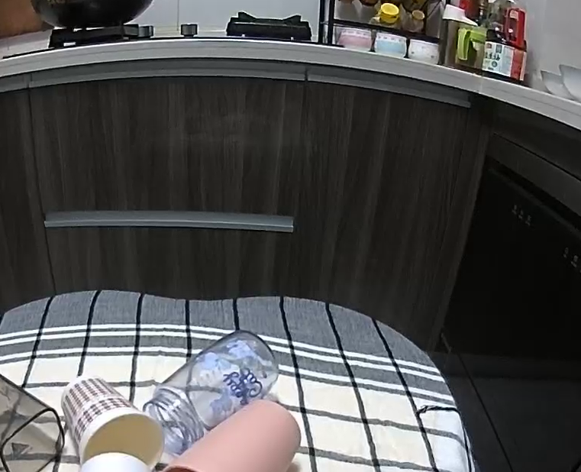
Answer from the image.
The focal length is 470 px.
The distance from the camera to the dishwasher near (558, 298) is 66.1 cm.
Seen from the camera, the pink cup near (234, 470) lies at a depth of 28.1 cm.
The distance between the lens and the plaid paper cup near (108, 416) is 31.2 cm.
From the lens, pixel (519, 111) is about 81.5 cm away.
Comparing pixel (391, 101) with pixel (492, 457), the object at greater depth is pixel (391, 101).
